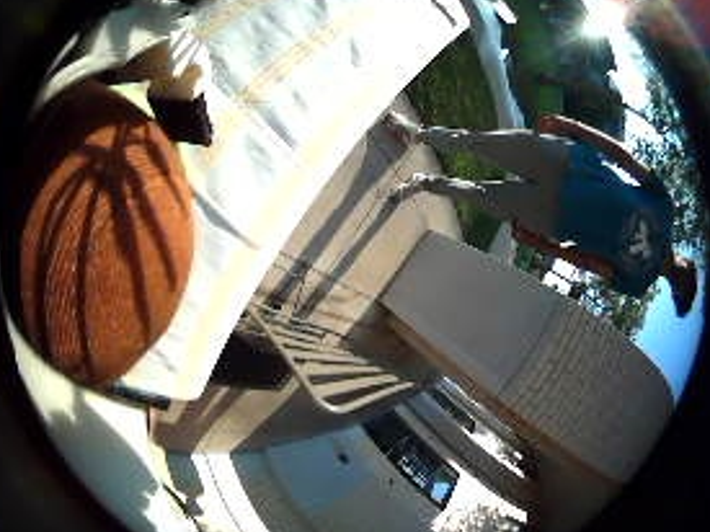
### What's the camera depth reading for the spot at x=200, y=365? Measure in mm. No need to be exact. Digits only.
150

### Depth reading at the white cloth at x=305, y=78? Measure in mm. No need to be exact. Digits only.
99

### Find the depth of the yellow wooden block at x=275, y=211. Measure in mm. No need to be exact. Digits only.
Can't see any yellow wooden block

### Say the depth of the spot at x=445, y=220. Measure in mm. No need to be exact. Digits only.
1785

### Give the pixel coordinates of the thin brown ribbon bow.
Not found

